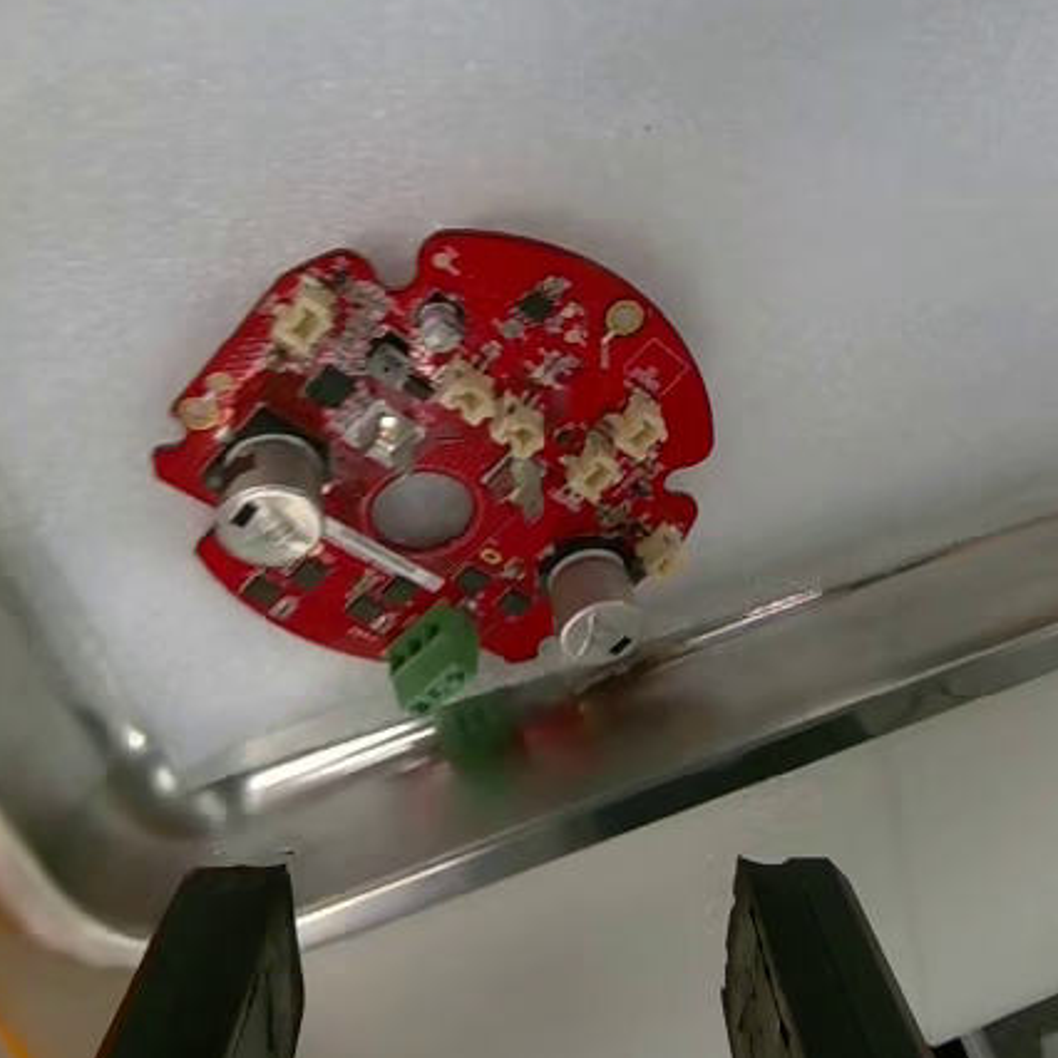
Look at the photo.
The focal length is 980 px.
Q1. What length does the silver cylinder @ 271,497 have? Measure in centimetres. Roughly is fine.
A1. 2 cm

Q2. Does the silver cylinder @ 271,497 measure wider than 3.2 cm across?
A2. No

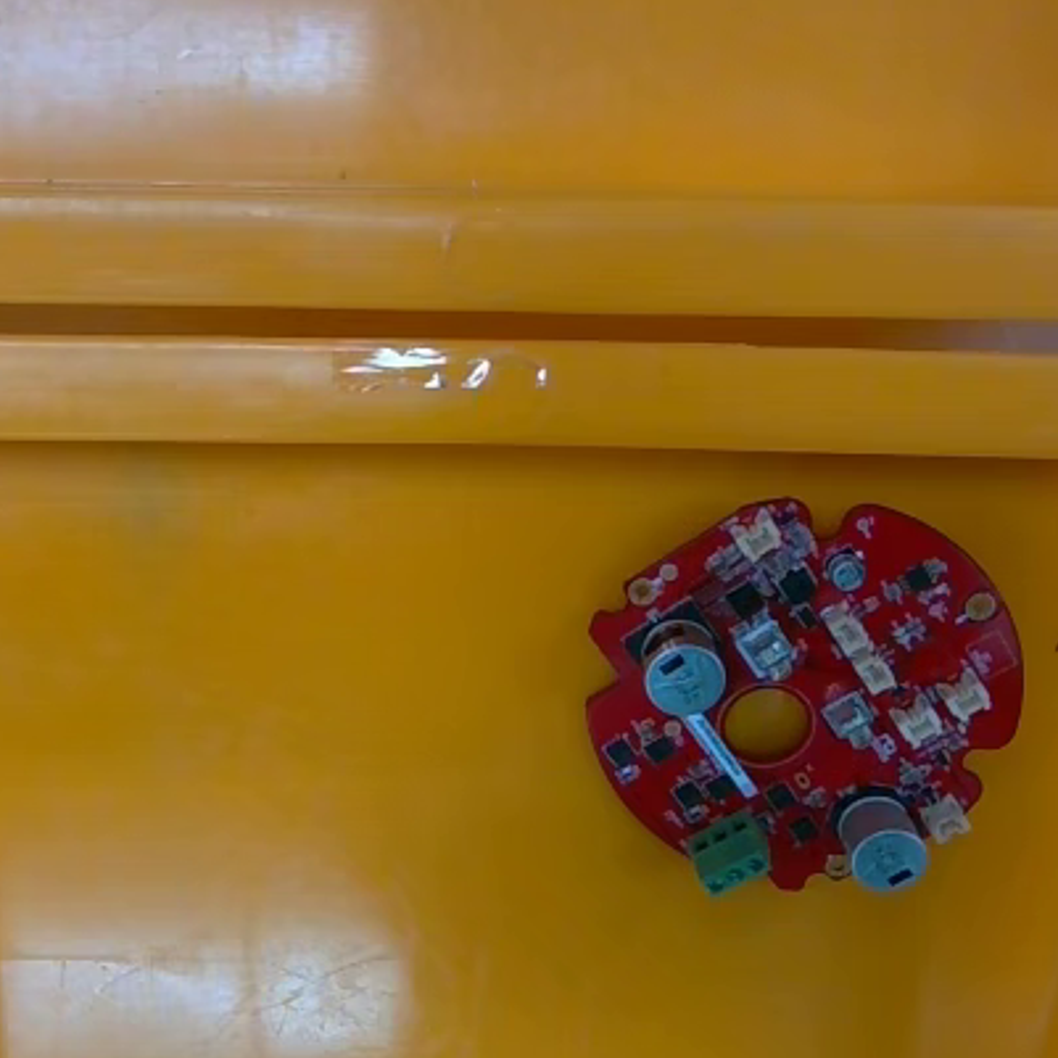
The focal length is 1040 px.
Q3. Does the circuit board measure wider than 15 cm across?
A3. No

